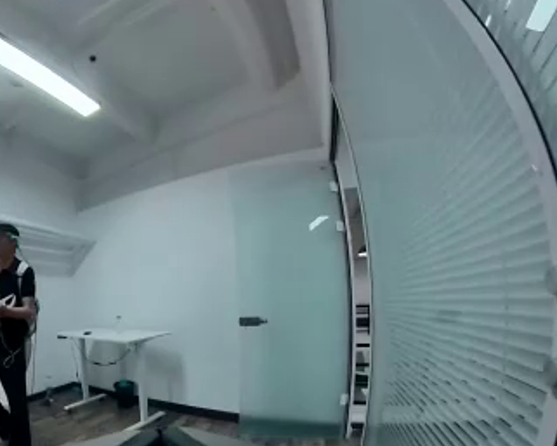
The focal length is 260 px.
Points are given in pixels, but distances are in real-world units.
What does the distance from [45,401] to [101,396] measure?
2.442 ft

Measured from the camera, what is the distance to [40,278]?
2.31 meters

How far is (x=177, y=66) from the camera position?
2529mm

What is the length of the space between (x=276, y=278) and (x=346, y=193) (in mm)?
943

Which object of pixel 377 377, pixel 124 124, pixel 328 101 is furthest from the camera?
pixel 124 124

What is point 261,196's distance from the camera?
99.17 inches

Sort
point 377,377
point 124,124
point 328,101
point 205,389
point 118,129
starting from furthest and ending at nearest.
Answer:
point 118,129 > point 124,124 > point 205,389 > point 328,101 > point 377,377

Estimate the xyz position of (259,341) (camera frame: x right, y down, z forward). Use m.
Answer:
(-0.115, 0.996, 2.165)

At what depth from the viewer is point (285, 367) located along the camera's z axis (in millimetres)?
2078

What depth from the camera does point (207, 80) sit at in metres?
2.83

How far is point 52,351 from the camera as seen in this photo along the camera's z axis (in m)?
2.17

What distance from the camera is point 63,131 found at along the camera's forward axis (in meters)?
2.54

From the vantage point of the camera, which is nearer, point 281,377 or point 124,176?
point 281,377

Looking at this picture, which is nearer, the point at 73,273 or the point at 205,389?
the point at 205,389

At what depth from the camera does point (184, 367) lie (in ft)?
7.30

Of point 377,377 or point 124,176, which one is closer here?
point 377,377

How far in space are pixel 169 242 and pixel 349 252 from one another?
5.674 feet

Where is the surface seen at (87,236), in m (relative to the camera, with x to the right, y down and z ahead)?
(-2.311, 0.051, 2.723)

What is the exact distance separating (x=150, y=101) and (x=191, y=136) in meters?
0.63

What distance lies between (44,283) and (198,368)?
2293 mm

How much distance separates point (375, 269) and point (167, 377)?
7.363 feet

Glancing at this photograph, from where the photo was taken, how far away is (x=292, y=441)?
70.88 inches

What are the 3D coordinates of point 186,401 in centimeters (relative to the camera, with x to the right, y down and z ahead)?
(-80.0, 177.0, 212.1)
